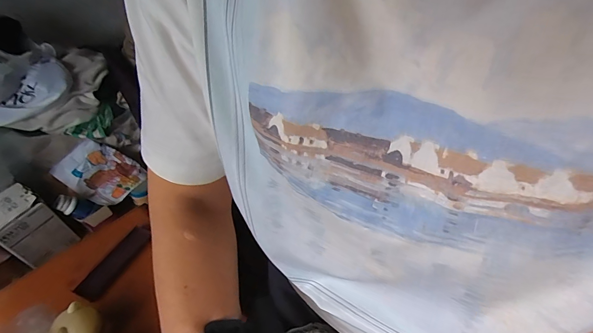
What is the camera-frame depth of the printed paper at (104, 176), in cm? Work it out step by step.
Opposite edges: (70, 152), (129, 193)
Actual size across the view: about 20.6 cm
Size in pixels = sqrt((129 - 70)^2 + (193 - 152)^2) = 72 px
Focal length: about 340 px
Depth = focal length * actual size / size in pixels = 340 * 20.6 / 72 = 97.3 cm
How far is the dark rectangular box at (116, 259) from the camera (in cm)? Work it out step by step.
Opposite edges: (148, 228), (83, 298)
Actual size across the view: about 17.8 cm
Size in pixels = sqrt((148 - 83)^2 + (298 - 228)^2) = 96 px
Depth = focal length * actual size / size in pixels = 340 * 17.8 / 96 = 63.0 cm
